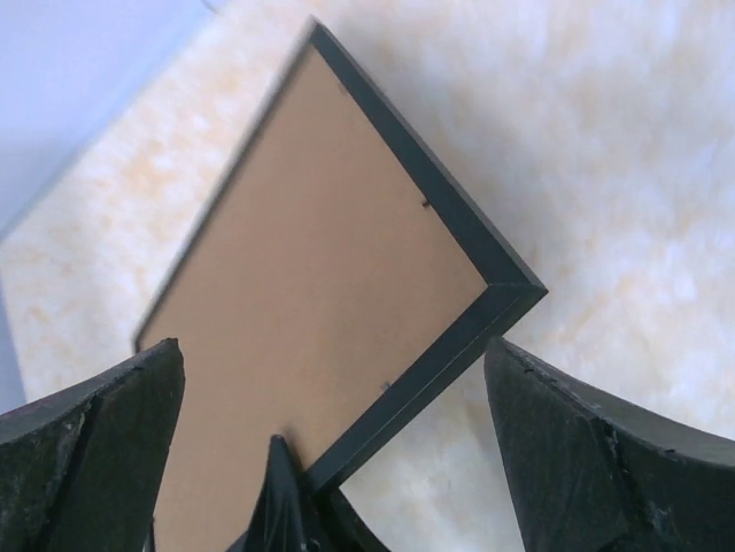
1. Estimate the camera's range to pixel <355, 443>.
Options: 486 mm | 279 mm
279 mm
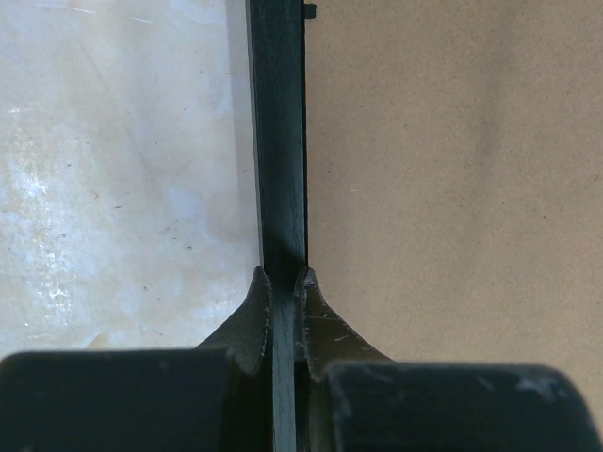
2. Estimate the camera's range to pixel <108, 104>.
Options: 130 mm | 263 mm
130 mm
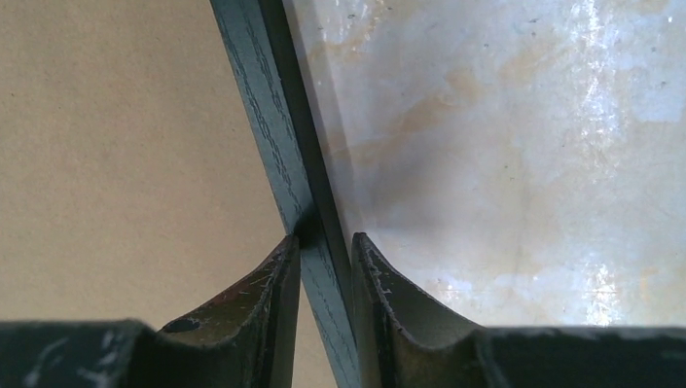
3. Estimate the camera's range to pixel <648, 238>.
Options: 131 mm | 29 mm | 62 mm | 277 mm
131 mm
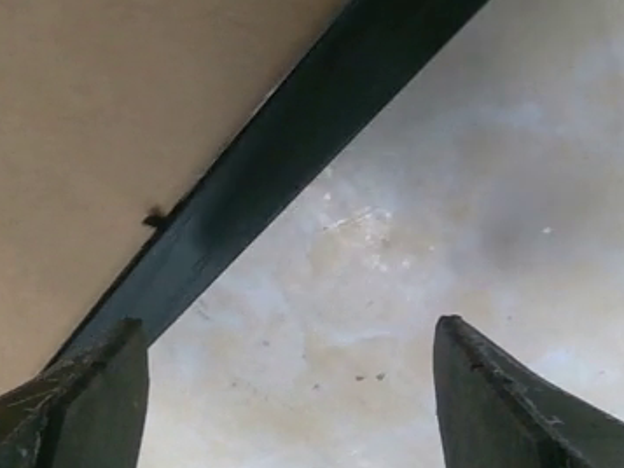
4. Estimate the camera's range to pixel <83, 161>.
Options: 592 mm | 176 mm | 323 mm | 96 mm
176 mm
